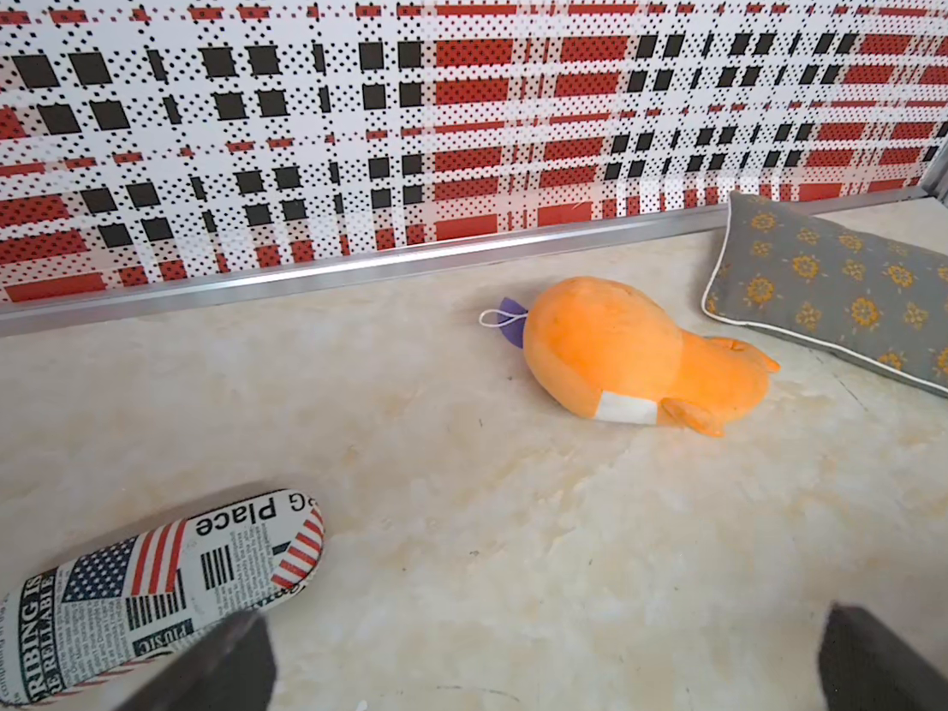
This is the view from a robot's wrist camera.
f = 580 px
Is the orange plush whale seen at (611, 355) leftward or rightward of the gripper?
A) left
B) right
B
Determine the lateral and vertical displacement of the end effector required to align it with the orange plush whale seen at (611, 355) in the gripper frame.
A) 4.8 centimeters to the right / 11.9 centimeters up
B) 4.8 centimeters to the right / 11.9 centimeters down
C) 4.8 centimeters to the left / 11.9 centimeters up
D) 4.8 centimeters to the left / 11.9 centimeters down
B
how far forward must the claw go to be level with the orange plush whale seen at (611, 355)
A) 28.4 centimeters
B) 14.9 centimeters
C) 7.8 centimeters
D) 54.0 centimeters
A
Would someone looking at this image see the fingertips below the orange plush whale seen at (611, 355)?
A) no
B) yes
B
